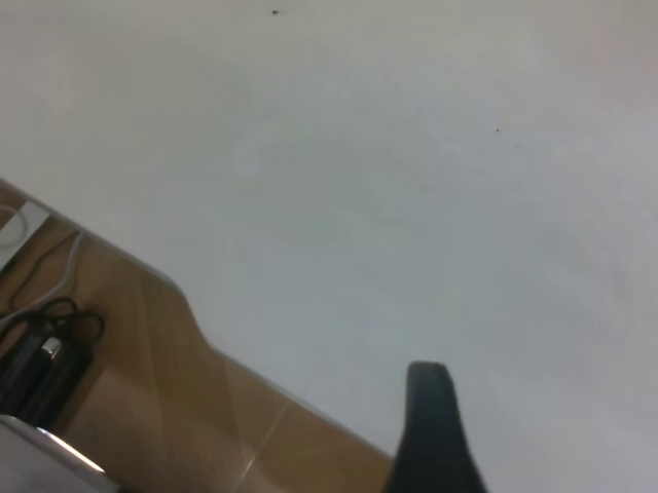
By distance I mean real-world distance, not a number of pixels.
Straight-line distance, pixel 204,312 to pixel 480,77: 29.5 cm.
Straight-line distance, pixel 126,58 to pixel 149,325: 88.2 cm.
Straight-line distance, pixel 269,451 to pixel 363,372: 86.7 cm.
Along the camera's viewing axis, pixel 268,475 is 120.1 cm out.
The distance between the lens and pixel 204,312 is 43.2 cm.
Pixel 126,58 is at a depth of 51.4 cm.
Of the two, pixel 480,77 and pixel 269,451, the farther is pixel 269,451.
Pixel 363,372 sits 41.9 cm from the camera.
